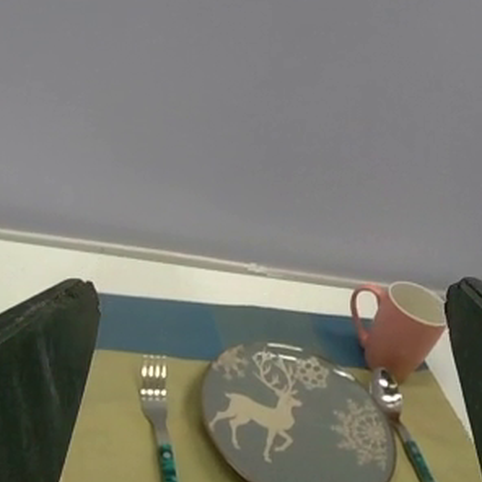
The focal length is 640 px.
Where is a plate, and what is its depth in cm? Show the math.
Location: (293, 424)
Edges: (204, 377), (390, 478)
Span in pixels = sqrt((390 - 204)^2 + (478 - 377)^2) = 212 px
Physical span: about 21.0 cm
Distance = focal length * physical span / span in pixels = 640 * 21.0 / 212 = 63.4 cm
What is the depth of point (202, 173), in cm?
79.4
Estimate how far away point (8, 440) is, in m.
0.10
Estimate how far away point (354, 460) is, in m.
0.63
